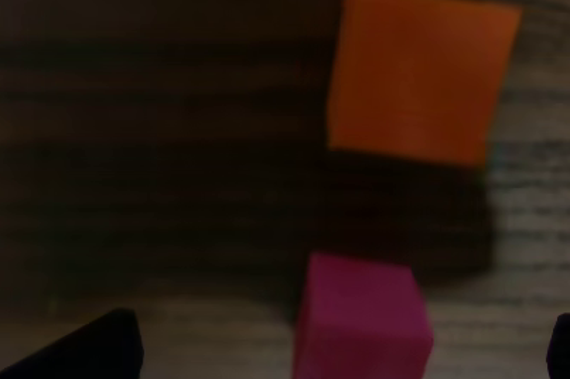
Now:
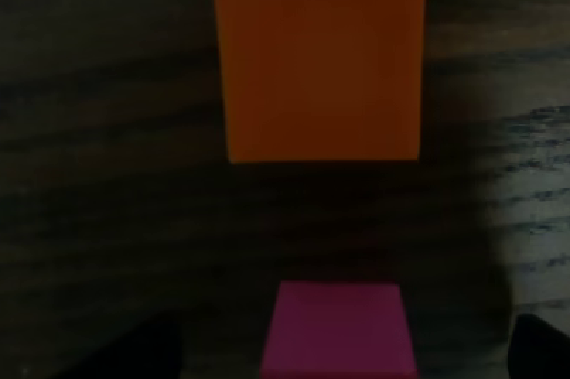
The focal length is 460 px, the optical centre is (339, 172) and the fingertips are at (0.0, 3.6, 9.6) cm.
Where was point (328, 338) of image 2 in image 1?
[360, 304]
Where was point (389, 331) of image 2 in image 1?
[409, 305]
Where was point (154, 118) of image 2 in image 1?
[231, 95]
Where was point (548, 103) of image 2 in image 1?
[559, 137]
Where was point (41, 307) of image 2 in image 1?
[84, 246]
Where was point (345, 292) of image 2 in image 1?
[368, 268]
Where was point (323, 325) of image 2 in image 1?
[354, 294]
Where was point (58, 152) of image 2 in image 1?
[137, 110]
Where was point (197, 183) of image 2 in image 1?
[255, 156]
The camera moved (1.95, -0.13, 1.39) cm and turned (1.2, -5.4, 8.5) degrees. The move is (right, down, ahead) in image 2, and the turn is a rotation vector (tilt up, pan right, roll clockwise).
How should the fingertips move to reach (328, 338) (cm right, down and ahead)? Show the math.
In image 1: (360, 304)
Lens distortion: small
Without the rotation = (360, 304) rotated by (-1.2, 5.4, -8.5) degrees = (424, 308)
Parallax in x = 424 - 328 = 96 px
Pixels from centre = 424 - 339 = 85 px
Depth = (focal length * move right - pixels from centre * move ahead) / parallax = (460 * 1.95 - 85 * 1.39) / 96 = (897 - 118.15) / 96 = 778.85 / 96 = 8.1 cm
Right of the camera = (x - centre x) * depth / focal length = (328 - 339) * 8.1 / 460 = -0.2 cm
Down from the camera = (y - centre y) * depth / focal length = (338 - 172) * 8.1 / 460 = 2.9 cm
Offset = (right, down, depth) - fingertips = (-0.2, 2.9, 8.1) - (0.0, 3.6, 9.6) = (-0.2, -0.7, -1.5) cm
Would closing now pinch that exact spot? maybe
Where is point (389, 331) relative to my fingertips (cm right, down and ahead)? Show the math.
In image 1: (409, 305)
Lens distortion: small
Without the rotation = (409, 305) rotated by (-1.2, 5.4, -8.5) degrees = (475, 303)
Parallax in x = 475 - 389 = 86 px
Pixels from centre = 475 - 339 = 136 px
Depth = (focal length * move right - pixels from centre * move ahead) / parallax = (460 * 1.95 - 136 * 1.39) / 86 = (897 - 189.04) / 86 = 707.96 / 86 = 8.2 cm
Right of the camera = (x - centre x) * depth / focal length = (389 - 339) * 8.2 / 460 = 0.9 cm
Down from the camera = (y - centre y) * depth / focal length = (331 - 172) * 8.2 / 460 = 2.8 cm
Offset = (right, down, depth) - fingertips = (0.9, 2.8, 8.2) - (0.0, 3.6, 9.6) = (0.9, -0.8, -1.4) cm
Would closing now pinch that exact spot? maybe
